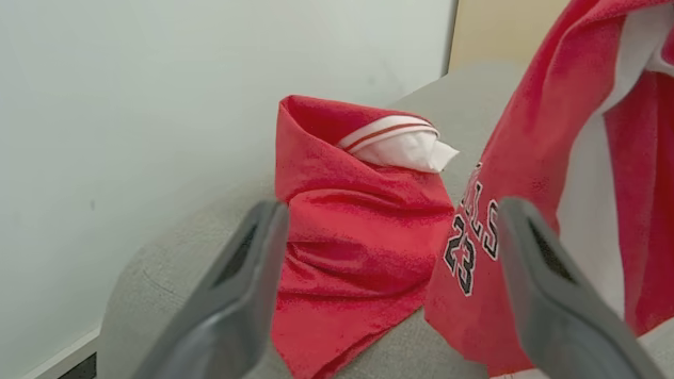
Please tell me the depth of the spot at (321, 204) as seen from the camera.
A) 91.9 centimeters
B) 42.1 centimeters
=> B) 42.1 centimeters
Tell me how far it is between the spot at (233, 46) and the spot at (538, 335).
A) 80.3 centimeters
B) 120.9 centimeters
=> A) 80.3 centimeters
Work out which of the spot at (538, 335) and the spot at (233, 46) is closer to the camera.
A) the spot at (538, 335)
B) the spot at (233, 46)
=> A) the spot at (538, 335)
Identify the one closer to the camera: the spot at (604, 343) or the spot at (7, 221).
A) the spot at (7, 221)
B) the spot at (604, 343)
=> B) the spot at (604, 343)
